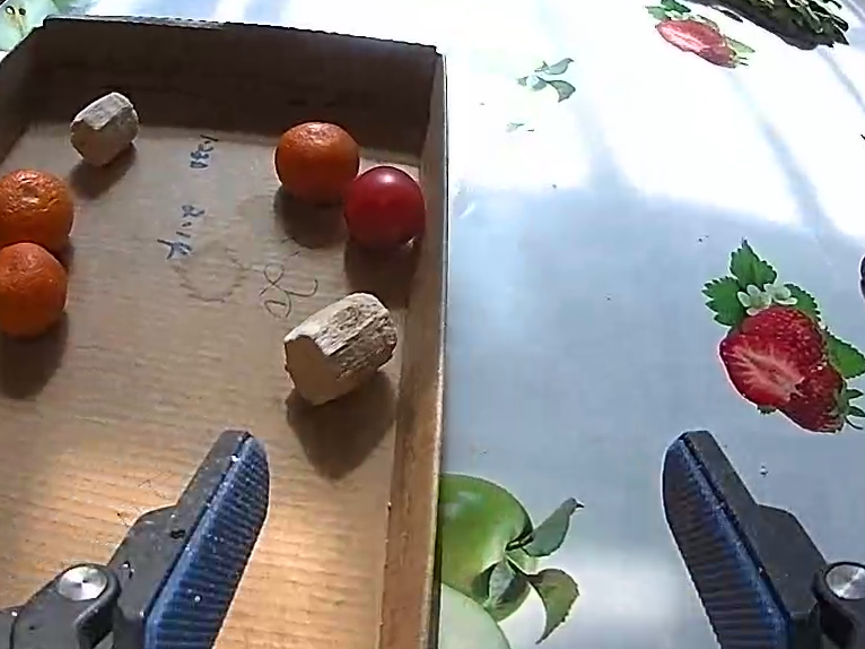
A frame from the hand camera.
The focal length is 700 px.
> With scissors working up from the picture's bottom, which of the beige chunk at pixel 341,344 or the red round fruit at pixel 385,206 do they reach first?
the beige chunk
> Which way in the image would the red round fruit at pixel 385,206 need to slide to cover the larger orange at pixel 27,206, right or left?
left
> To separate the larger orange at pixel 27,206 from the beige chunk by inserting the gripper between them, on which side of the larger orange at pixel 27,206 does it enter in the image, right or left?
right
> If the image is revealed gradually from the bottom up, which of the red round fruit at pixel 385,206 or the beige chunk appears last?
the red round fruit
